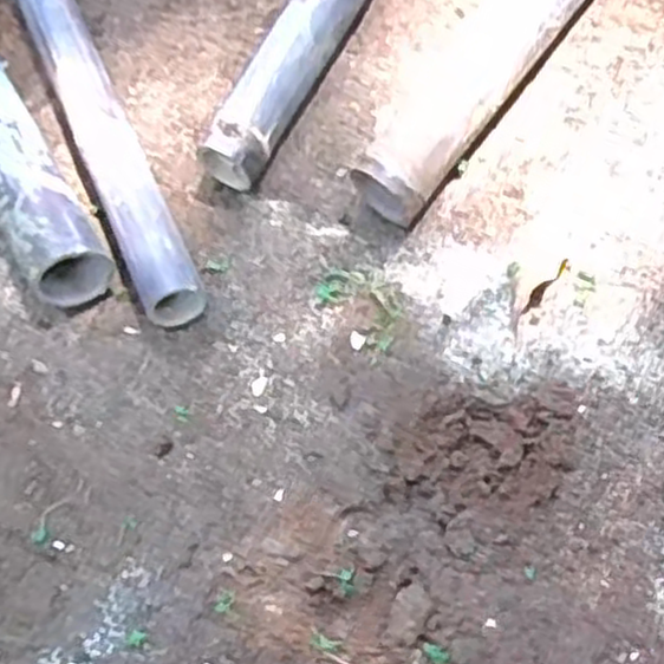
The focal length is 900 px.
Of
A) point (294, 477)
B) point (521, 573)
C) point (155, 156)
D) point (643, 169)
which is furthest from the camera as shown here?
point (155, 156)

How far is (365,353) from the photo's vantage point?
824 millimetres

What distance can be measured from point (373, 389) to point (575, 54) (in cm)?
40.7

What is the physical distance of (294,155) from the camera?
94.0 cm

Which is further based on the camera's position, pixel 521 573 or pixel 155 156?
pixel 155 156

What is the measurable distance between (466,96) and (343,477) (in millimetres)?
381

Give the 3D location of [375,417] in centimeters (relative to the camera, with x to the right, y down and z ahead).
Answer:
(3.9, 7.6, 79.0)

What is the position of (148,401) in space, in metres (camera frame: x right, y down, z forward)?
(-0.162, 0.067, 0.848)

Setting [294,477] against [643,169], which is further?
[643,169]

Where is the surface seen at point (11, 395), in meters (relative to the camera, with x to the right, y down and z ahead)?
(-0.285, 0.063, 0.869)

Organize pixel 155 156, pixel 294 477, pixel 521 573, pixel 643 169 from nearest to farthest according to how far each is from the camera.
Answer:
pixel 521 573 → pixel 294 477 → pixel 643 169 → pixel 155 156

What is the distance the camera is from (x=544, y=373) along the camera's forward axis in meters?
0.783

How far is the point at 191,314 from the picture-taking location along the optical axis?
2.866ft

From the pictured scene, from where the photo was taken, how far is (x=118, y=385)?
860 mm

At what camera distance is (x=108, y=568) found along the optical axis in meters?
0.772

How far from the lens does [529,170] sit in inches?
34.70

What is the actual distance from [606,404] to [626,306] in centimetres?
9.6

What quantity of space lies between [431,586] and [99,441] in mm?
327

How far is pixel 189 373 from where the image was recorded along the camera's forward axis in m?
0.855

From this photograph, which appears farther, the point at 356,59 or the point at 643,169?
the point at 356,59

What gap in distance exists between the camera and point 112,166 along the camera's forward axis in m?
0.900

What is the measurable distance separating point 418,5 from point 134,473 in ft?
1.831

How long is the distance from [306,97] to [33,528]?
47.7 cm
